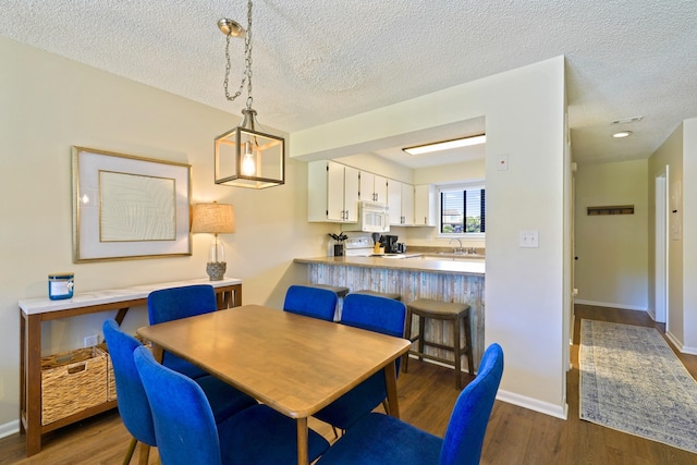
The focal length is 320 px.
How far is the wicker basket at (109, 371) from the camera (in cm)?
214.5
